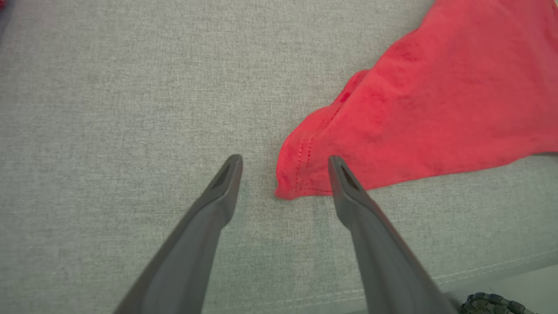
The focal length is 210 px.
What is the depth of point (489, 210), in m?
0.159
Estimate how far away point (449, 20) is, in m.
0.149
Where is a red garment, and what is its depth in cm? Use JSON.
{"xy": [448, 111], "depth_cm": 15.9}
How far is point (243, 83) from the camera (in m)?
0.150
